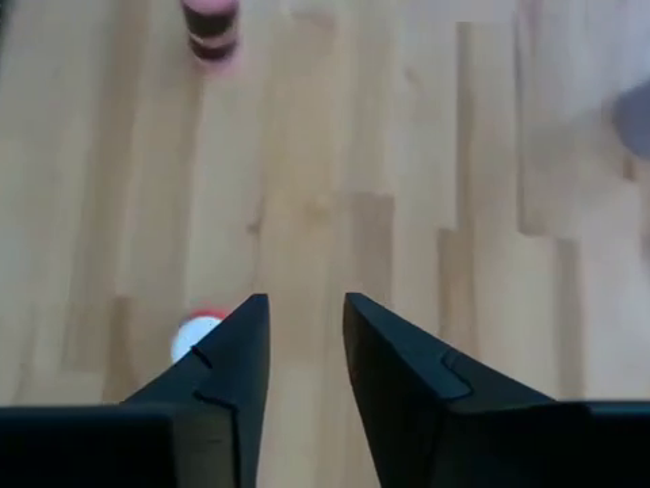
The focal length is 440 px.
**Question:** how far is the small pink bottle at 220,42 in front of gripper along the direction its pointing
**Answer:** Approx. 19.8 cm.

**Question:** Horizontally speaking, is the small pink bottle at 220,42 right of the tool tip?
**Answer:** No.

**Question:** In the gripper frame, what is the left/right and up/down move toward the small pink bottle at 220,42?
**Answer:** Left by 4.4 cm, then up by 7.5 cm.

